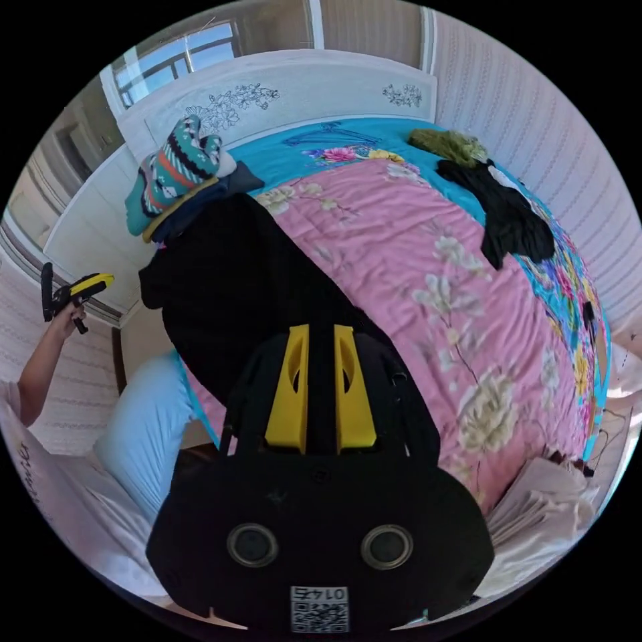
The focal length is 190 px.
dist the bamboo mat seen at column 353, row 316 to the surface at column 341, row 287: not in frame
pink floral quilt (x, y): column 428, row 267
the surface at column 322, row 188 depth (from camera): 52.8 centimeters
